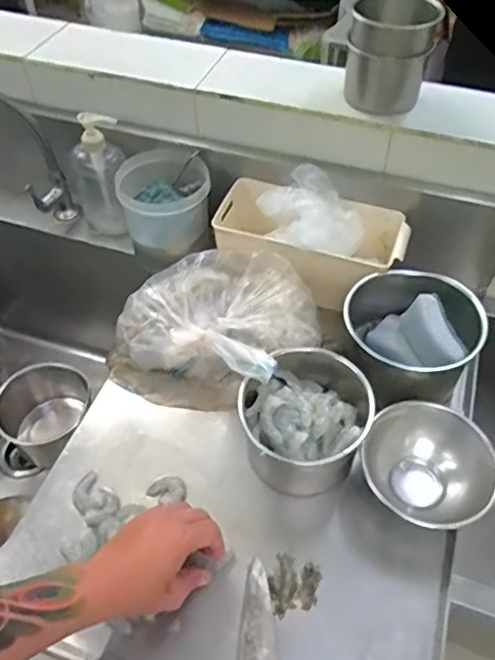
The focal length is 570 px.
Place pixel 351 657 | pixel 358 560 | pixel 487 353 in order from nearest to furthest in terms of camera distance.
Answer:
pixel 351 657 → pixel 358 560 → pixel 487 353

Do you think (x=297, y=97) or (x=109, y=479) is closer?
(x=109, y=479)

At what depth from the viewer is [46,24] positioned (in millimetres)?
974

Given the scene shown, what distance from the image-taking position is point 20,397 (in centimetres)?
115.2

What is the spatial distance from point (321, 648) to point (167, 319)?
438 mm

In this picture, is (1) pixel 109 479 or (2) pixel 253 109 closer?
(1) pixel 109 479

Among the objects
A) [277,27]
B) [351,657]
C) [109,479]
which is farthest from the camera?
[277,27]

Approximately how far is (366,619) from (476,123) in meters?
0.650

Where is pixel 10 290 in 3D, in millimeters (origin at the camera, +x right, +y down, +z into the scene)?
(-534, -89, 1296)

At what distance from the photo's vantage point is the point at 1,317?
1337mm

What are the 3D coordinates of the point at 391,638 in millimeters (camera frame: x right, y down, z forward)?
(152, 323, 605)

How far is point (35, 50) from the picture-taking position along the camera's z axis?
95.9cm

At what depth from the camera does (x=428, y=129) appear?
2.576 feet

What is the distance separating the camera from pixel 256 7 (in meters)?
2.462

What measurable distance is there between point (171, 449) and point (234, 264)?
26.3cm

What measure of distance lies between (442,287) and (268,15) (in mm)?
2141

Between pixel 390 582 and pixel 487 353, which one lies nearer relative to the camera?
pixel 390 582

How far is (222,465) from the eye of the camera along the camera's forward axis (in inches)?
29.11

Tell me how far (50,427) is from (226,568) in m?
0.652

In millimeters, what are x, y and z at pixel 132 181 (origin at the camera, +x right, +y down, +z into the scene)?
(-185, -239, 922)

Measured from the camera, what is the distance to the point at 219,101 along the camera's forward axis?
0.863 m

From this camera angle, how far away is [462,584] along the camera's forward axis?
0.829 meters

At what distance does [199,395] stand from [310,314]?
7.53 inches
